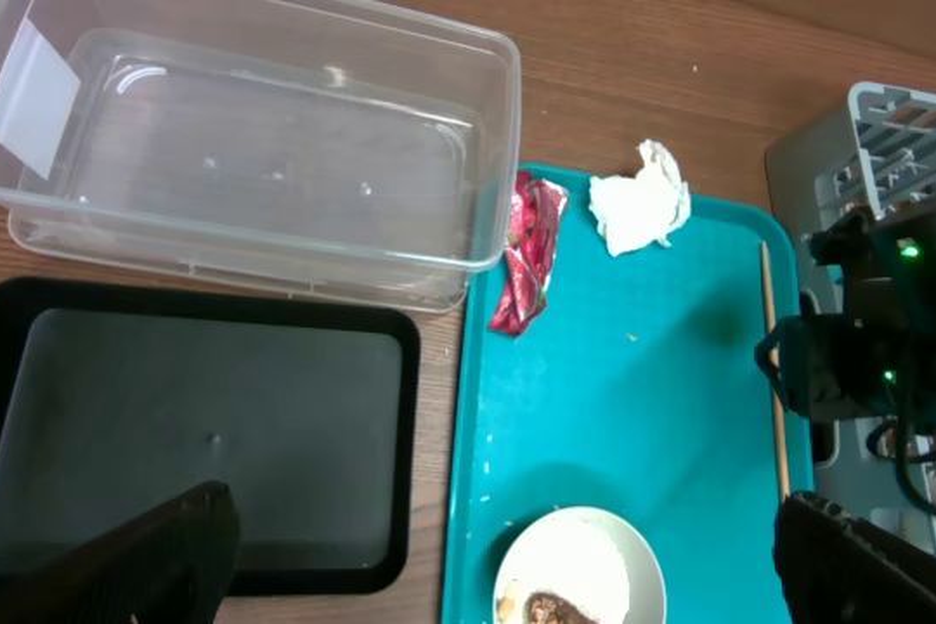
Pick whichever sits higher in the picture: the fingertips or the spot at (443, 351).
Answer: the spot at (443, 351)
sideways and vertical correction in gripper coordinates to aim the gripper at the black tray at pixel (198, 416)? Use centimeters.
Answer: left: 21.2 cm, down: 16.0 cm
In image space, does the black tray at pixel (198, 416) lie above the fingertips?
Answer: yes
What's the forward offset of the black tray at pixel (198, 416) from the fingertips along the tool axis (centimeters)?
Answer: 24.1 cm
